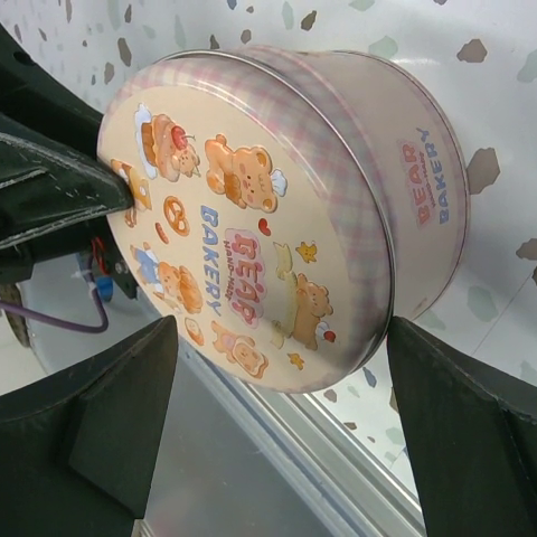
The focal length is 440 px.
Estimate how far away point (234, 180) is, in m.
0.135
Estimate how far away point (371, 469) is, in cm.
25.7
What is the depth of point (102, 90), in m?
0.359
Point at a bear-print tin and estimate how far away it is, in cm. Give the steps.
Position in the image: (297, 215)
Edges: (167, 58), (391, 314)
Size in the image = √((391 − 167)² + (314 − 58)²) = 340 px
Real size ≈ 10.6 cm
Depth = focal length × real size / size in the image = 440 × 10.6 / 340 = 13.7 cm
